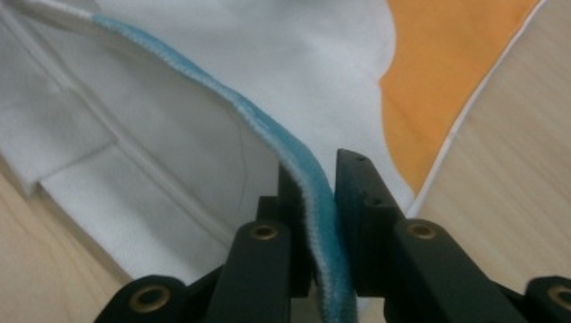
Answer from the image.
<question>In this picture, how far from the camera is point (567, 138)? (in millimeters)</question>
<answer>It's about 204 mm away.</answer>
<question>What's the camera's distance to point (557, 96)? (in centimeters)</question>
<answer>21.9 cm, roughly.</answer>
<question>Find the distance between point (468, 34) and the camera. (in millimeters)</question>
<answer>About 219 mm.</answer>
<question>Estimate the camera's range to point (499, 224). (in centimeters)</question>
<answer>Depth: 16.3 cm.</answer>
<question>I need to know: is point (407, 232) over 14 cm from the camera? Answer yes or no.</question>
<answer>no</answer>
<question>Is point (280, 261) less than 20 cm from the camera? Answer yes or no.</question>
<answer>yes</answer>
